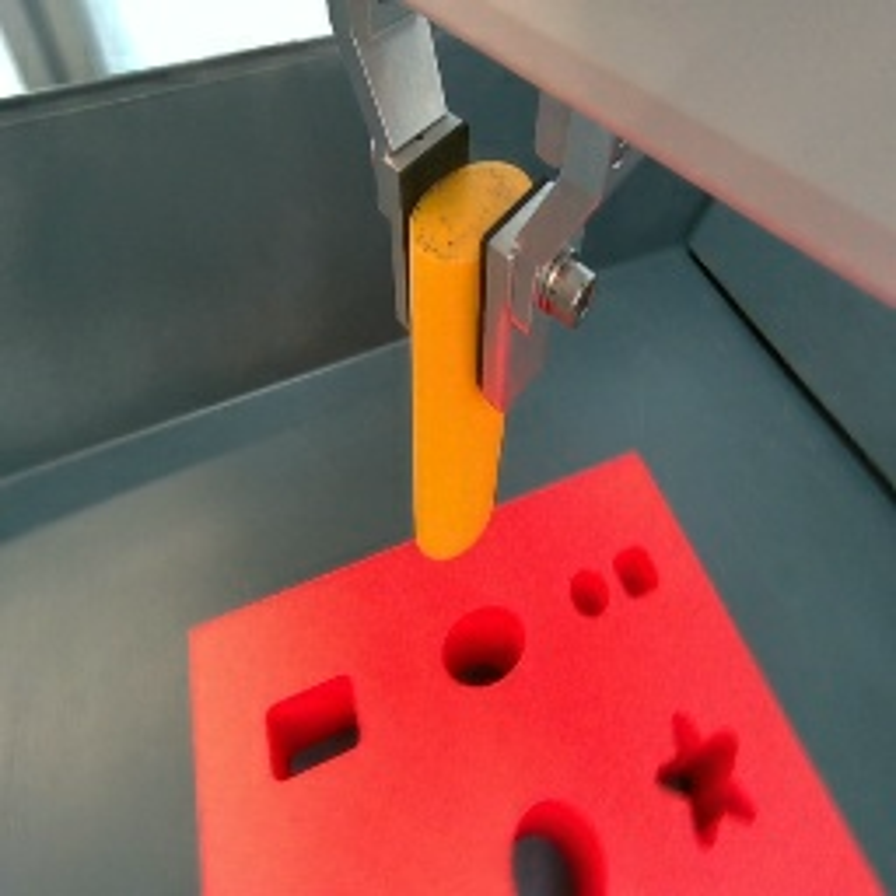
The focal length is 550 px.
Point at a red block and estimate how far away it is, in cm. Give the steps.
Position in the image: (575, 680)
Edges: (194, 675), (757, 675)
Apparent size = 757 - 194 = 563 px
Real size: about 23.8 cm
Depth = focal length * real size / apparent size = 550 * 23.8 / 563 = 23.3 cm
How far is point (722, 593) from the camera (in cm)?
30.4
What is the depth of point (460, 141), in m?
0.14
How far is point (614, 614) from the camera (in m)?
0.24
